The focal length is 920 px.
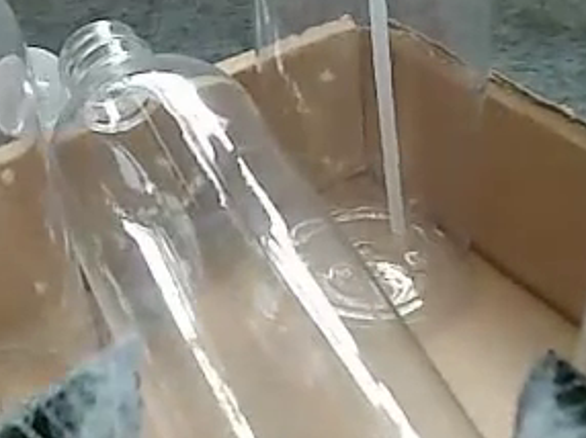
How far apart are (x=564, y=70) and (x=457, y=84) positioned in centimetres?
8.7

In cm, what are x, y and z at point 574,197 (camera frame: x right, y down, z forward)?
(5.1, -0.4, 17.8)

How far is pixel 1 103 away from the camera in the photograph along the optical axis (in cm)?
13.0

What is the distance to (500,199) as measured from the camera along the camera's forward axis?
7.65 inches

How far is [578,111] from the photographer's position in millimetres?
247

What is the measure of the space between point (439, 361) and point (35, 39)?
18.9 cm

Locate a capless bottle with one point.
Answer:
(226, 293)

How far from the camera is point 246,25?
29.8 centimetres

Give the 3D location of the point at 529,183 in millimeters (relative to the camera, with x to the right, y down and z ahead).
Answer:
(45, -7, 186)

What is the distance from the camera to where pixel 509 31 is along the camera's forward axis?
28.0 centimetres

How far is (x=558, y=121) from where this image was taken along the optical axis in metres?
0.18

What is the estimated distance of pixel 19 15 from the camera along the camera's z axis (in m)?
0.32

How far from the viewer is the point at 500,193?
19.4 centimetres
